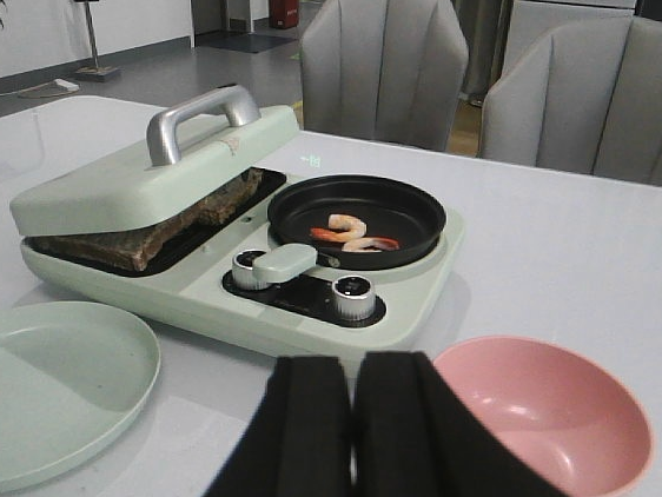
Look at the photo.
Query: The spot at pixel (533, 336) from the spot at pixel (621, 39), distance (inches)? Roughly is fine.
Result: Approximately 37 in.
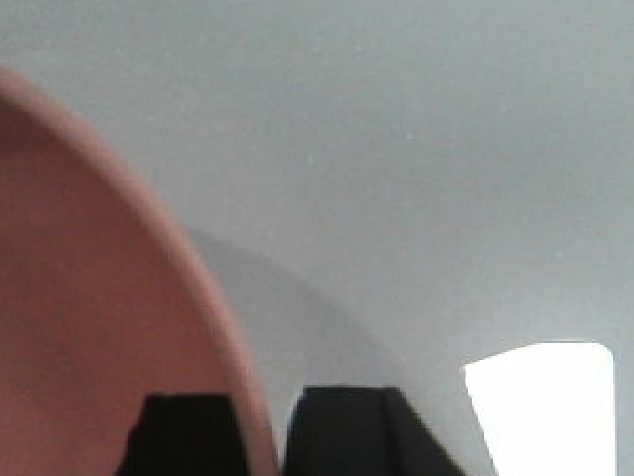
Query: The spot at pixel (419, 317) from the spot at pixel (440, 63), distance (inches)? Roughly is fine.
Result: Approximately 2 in.
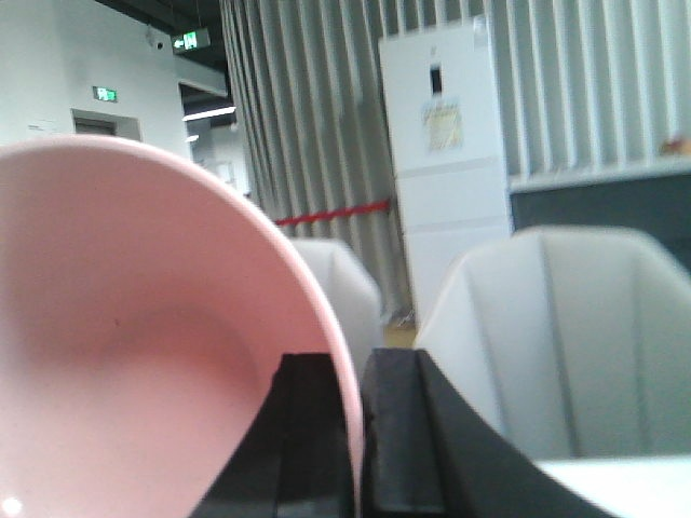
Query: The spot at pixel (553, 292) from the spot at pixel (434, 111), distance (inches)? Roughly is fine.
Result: Approximately 79 in.
